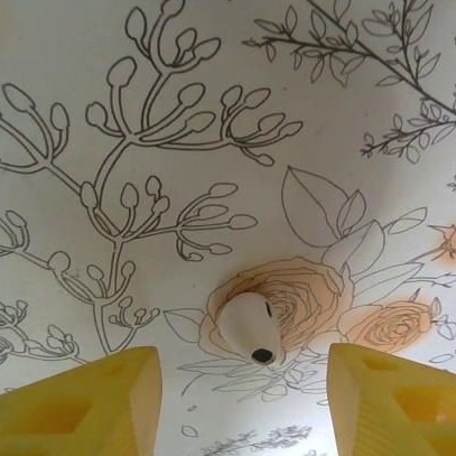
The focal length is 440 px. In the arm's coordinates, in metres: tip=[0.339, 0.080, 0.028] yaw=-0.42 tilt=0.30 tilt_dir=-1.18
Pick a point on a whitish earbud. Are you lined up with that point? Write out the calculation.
Whitish earbud: pixel (248, 322)
Where the gripper would land: (232, 316)
Error right in the picture ≈ 0.003 m
Error up in the picture ≈ -0.001 m
Picture right, in the arm's axes = (cos(yaw), sin(yaw)) = (cos(-0.42), sin(-0.42)) = (0.913, -0.408)
Picture up, in the arm's axes = (-sin(yaw), cos(yaw)) = (0.408, 0.913)
Move = error right · picture right + error up · picture up = 0.003 · (0.913, -0.408) + (-0.001) · (0.408, 0.913) = (0.002, -0.002) m
Target = tip + move = (0.339, 0.080) + (0.002, -0.002) = (0.341, 0.078) m
Length of the move = √(0.002² + (-0.002)²) = 0.003 m
Lined up (within 0.02 m)? 0.003 < 0.02, so yes
